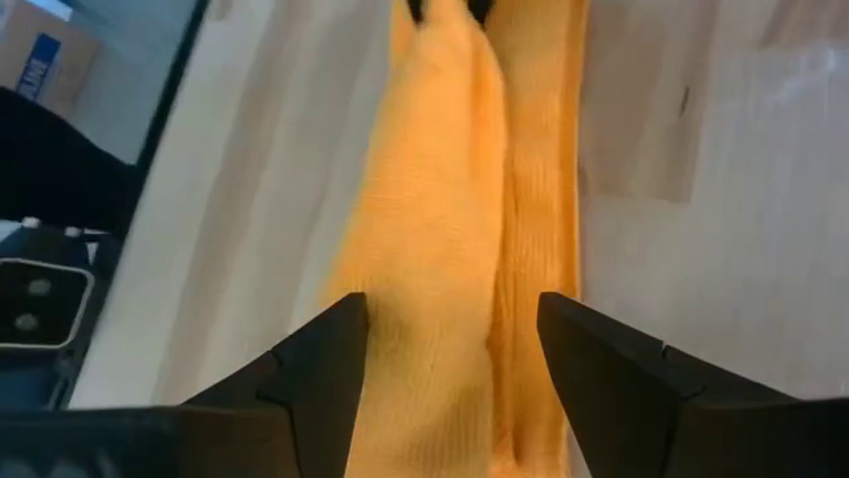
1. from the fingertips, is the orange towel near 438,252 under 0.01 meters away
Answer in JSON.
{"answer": false}
